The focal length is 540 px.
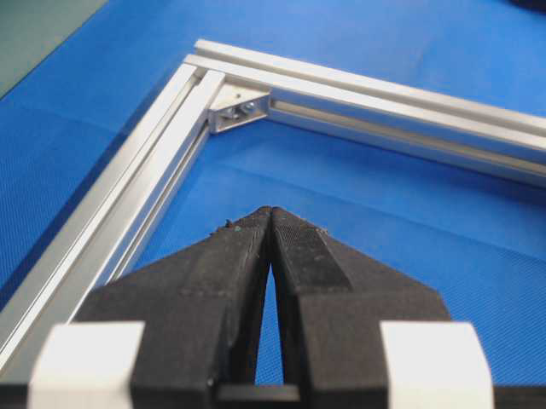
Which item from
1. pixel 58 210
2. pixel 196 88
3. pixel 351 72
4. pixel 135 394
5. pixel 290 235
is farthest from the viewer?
pixel 351 72

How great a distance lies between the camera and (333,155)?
0.32 meters

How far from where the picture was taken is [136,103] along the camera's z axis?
0.34 metres

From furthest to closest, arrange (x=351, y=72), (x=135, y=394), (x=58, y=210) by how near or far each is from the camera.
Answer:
1. (x=351, y=72)
2. (x=58, y=210)
3. (x=135, y=394)

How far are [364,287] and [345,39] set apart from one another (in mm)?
359

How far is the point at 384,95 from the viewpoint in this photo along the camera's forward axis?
317 millimetres

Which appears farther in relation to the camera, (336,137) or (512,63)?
(512,63)

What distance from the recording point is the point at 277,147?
12.67 inches

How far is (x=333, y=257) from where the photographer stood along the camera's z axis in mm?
92

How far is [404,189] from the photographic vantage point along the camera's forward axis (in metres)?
0.31

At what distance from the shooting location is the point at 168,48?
1.257 ft

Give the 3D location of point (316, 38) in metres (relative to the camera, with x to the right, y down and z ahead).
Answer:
(0.039, -0.121, 0.403)

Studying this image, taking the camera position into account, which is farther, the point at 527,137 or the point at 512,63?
the point at 512,63

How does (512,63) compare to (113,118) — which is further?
(512,63)

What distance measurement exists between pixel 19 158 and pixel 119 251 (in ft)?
0.34

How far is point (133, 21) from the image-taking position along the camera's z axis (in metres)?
0.40

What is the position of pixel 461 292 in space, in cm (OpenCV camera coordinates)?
(9.6, 4.4, 26.3)

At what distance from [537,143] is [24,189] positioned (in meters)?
0.28

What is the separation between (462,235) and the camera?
28.6 centimetres

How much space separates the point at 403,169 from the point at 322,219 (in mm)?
64

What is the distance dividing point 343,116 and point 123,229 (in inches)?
5.93

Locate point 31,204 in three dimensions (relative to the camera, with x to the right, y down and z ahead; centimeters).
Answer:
(-12.1, 0.2, 28.2)

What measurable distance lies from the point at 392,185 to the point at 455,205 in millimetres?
36
